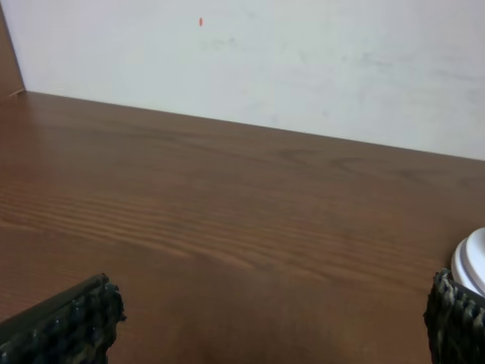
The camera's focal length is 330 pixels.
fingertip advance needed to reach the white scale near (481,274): 15.7 centimeters.
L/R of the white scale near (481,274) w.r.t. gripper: Right.
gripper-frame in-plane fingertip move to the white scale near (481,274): 18.5 centimeters to the right / 13.2 centimeters down.
